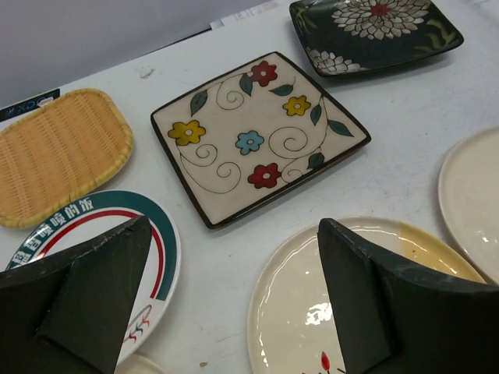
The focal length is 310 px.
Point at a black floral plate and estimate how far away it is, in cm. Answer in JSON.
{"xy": [348, 37], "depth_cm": 45.3}
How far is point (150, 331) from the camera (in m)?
0.264
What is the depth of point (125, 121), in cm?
42.1
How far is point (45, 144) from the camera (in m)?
0.437
